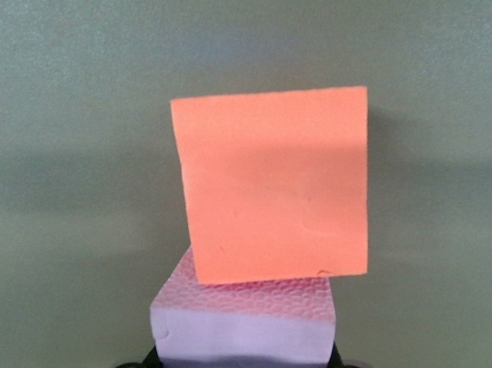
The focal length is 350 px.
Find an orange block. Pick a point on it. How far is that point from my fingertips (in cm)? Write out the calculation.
Where the fingertips would meet: at (249, 350), depth ≈ 16.4 cm
Orange block: at (273, 163), depth ≈ 10.6 cm
Forward = object depth − fingertip depth = 10.6 − 16.4 = -5.8 cm
Right of the fingertips ≈ 1.1 cm
Down from the fingertips ≈ -7.9 cm
Total distance = √(forward² + right² + down²) = √((-5.8)² + 1.1² + (-7.9)²) = 9.9 cm
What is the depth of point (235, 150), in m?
0.105
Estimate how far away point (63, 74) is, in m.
0.152
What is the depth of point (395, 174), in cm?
16.7
